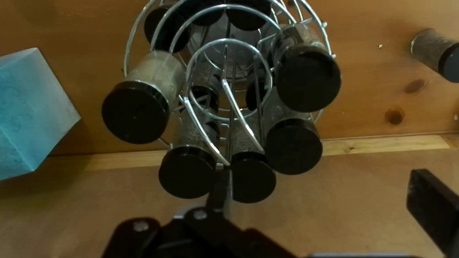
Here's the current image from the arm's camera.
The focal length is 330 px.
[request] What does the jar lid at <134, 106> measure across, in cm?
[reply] 4.2 cm, roughly.
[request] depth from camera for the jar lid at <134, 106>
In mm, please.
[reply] 221 mm, roughly.
